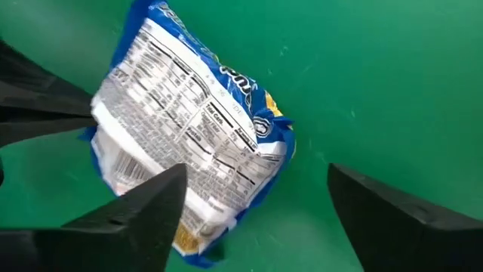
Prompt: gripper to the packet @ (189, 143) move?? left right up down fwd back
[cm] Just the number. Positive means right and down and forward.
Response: -3.7, -0.7, 2.2

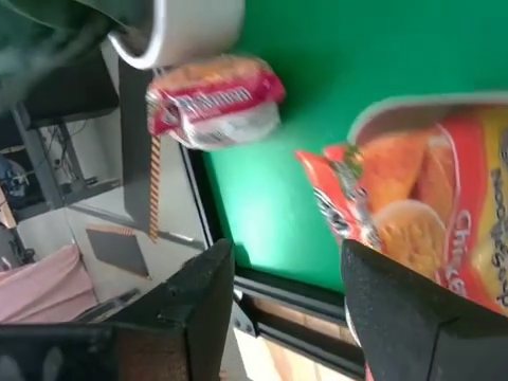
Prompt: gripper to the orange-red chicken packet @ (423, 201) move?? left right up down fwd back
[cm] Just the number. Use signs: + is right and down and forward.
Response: 5.6, -0.6, 3.0

